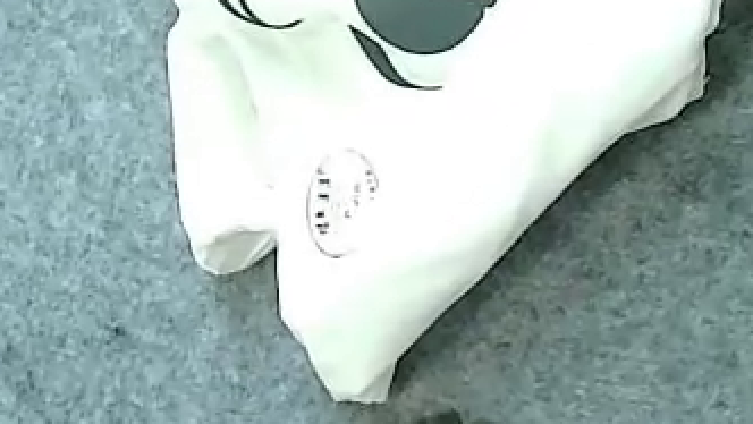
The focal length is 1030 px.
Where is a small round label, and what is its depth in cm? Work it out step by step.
Position in the image: (345, 180)
Edges: (321, 250), (357, 152)
Apparent span = sqrt((357 - 321)^2 + (250 - 152)^2) = 104 px
Real span ≈ 2.5 cm
Distance = focal length * real span / apparent span = 1030 * 2.5 / 104 = 24.8 cm
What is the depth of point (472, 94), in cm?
23.4
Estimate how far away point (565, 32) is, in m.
0.230
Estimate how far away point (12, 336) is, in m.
0.287
